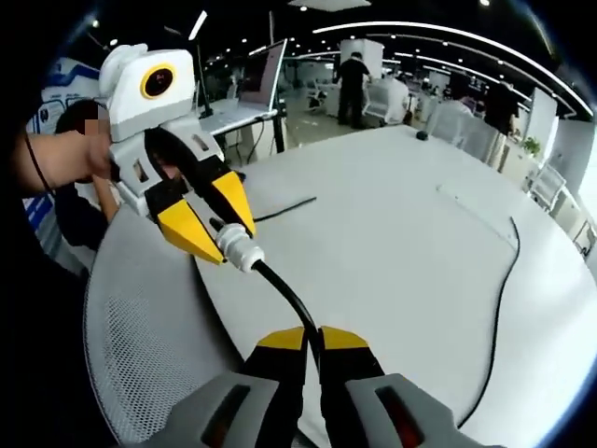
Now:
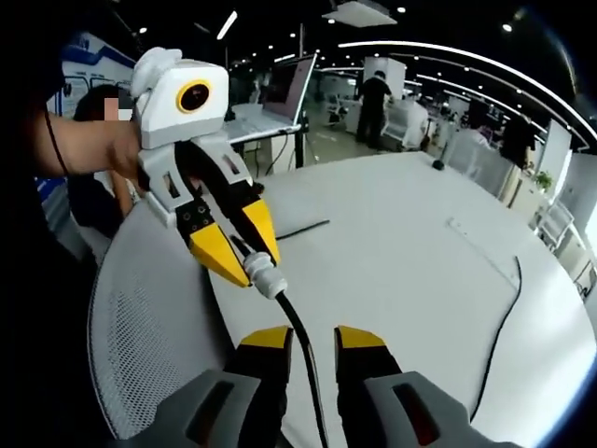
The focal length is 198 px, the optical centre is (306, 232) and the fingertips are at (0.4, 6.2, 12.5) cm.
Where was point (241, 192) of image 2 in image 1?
[211, 168]
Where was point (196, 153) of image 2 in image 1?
[166, 138]
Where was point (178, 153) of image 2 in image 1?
[148, 141]
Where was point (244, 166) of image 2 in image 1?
[217, 147]
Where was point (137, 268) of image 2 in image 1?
[127, 273]
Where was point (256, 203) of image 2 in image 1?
[226, 175]
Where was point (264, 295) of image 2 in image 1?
[239, 269]
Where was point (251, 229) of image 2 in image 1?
[222, 201]
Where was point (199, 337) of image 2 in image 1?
[197, 337]
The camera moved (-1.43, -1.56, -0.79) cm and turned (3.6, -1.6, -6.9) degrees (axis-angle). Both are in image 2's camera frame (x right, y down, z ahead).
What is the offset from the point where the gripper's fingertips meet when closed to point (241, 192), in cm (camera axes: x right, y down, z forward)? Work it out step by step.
Match in image 1: (211, 168)
Lens distortion: too large to triangulate
Depth by eye ≈ 14.3 cm
Right of the camera ≈ -5.0 cm
Down from the camera ≈ -3.0 cm
Offset = (right, down, depth) - fingertips = (-5.0, -3.0, 14.3) - (0.4, 6.2, 12.5) = (-5.4, -9.2, 1.8) cm
Would the fingertips close on that exact spot? no
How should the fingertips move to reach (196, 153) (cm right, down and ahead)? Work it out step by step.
Match in image 1: (166, 138)
Lens distortion: too large to triangulate
Depth by eye ≈ 13.8 cm
Right of the camera ≈ -9.2 cm
Down from the camera ≈ -6.6 cm
Offset = (right, down, depth) - fingertips = (-9.2, -6.6, 13.8) - (0.4, 6.2, 12.5) = (-9.6, -12.8, 1.3) cm
Would the fingertips close on that exact spot? no
